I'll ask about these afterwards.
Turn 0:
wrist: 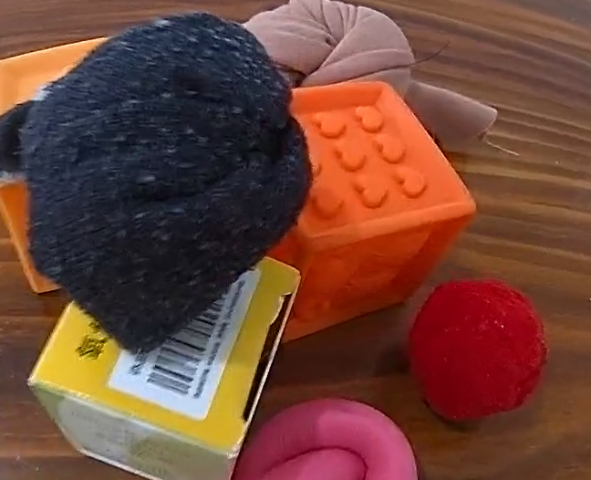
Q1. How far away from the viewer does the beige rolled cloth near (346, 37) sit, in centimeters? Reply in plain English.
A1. Along the camera's viewing axis, the beige rolled cloth near (346, 37) is 18.2 centimeters out.

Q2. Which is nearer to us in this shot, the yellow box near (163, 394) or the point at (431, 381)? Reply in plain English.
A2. Checking the yellow box near (163, 394) against the point at (431, 381), the one with less depth is the yellow box near (163, 394).

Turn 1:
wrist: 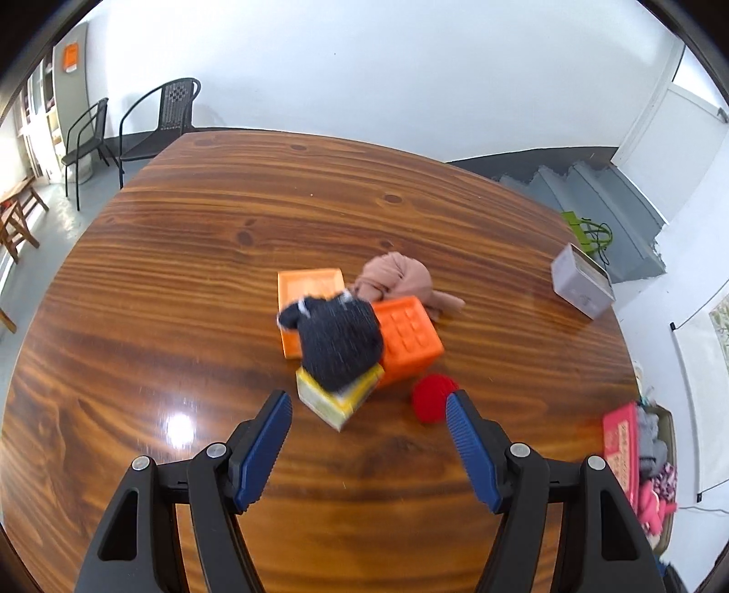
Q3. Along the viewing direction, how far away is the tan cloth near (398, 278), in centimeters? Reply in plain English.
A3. The estimated depth of the tan cloth near (398, 278) from the camera is 25.0 centimeters.

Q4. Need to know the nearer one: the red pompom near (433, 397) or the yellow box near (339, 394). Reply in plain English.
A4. Comparing the red pompom near (433, 397) with the yellow box near (339, 394), the nearer to the camera is the yellow box.

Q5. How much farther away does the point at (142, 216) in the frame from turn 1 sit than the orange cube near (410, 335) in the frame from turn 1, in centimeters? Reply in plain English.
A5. The distance from the camera to the point at (142, 216) in the frame from turn 1 exceeds that to the orange cube near (410, 335) in the frame from turn 1 by 7.2 centimeters.

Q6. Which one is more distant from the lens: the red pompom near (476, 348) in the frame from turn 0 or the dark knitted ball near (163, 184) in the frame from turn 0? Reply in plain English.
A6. In terms of distance to the camera, between the red pompom near (476, 348) in the frame from turn 0 and the dark knitted ball near (163, 184) in the frame from turn 0 the larger belongs to the red pompom.

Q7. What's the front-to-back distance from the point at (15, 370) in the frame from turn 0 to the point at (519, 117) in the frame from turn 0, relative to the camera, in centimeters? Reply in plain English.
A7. Along the optical axis, the point at (519, 117) in the frame from turn 0 is offset behind the point at (15, 370) in the frame from turn 0 by 11.8 centimeters.

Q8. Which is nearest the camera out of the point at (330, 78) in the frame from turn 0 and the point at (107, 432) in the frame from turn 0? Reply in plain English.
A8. Between the point at (330, 78) in the frame from turn 0 and the point at (107, 432) in the frame from turn 0, the one more in the foreground is the point at (107, 432) in the frame from turn 0.

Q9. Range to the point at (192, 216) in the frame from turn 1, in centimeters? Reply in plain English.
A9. The depth of the point at (192, 216) in the frame from turn 1 is 30.4 centimeters.

